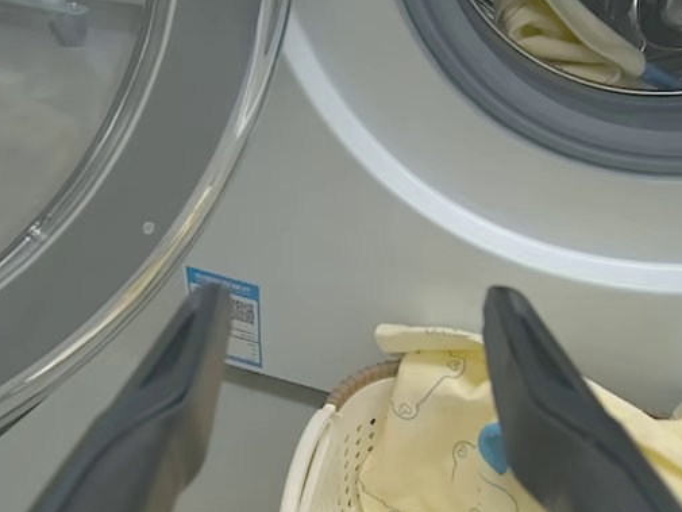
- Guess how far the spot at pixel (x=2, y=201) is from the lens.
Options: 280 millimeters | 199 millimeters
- 280 millimeters
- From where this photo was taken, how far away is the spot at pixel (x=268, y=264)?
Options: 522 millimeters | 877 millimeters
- 522 millimeters
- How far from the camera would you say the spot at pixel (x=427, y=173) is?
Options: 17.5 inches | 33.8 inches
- 17.5 inches
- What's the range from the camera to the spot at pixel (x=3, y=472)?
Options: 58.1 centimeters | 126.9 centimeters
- 58.1 centimeters
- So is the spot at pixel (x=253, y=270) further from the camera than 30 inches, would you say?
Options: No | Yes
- No
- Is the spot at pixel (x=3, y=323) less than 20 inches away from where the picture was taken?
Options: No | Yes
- Yes
